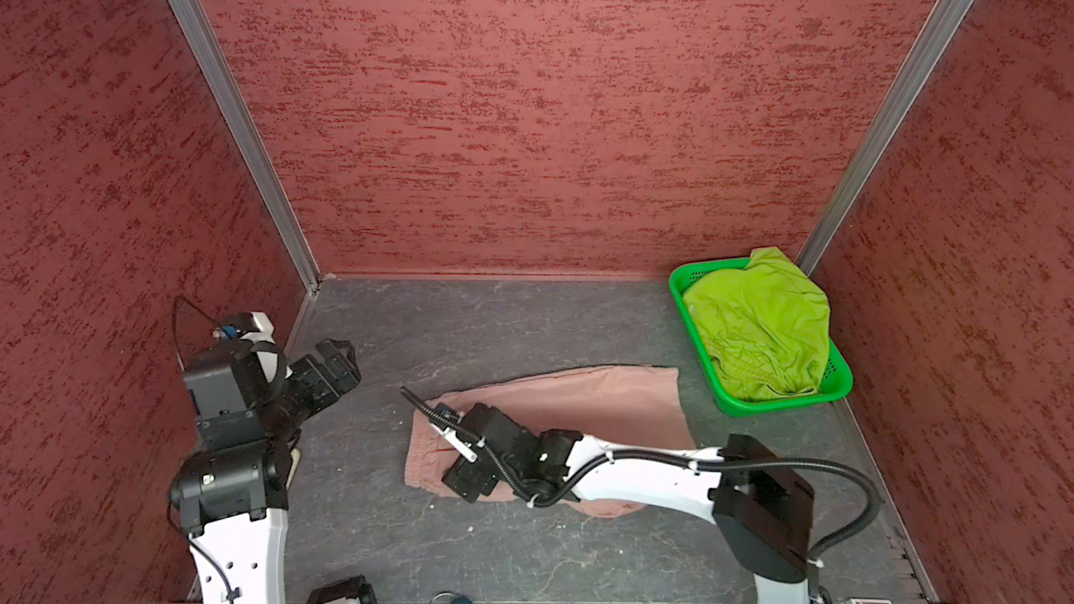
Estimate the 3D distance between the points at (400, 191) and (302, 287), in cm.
39.7
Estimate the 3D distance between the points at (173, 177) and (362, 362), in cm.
48.0
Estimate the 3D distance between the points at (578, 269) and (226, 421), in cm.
90.6
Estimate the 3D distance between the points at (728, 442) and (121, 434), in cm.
78.4
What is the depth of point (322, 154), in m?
1.013
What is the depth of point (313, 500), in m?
0.892
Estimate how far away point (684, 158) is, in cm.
100.8
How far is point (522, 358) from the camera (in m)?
1.075
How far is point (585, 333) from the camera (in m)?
1.136
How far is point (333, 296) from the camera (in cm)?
120.2
